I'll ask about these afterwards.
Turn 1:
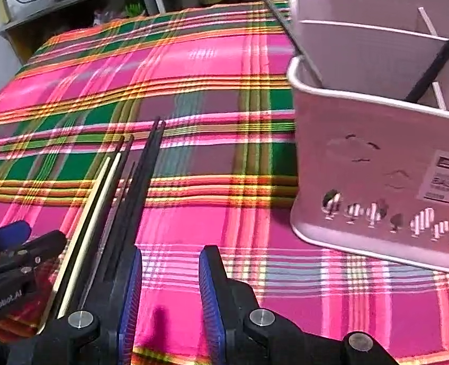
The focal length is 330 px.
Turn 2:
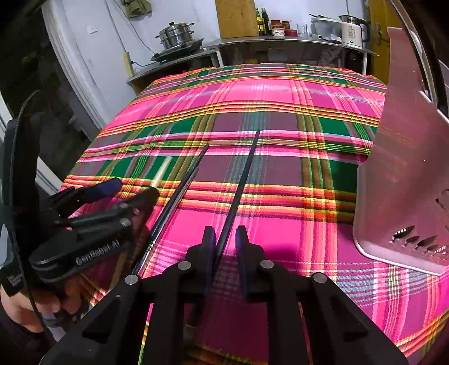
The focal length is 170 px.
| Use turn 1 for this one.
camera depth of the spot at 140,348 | 170 millimeters. |
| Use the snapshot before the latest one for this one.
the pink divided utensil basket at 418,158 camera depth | 129 millimeters. |
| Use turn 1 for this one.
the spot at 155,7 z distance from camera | 1121 millimeters. |
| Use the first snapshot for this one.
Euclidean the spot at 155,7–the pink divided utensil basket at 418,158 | 1243 millimeters. |
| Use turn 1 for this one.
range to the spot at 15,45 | 1179 millimeters. |
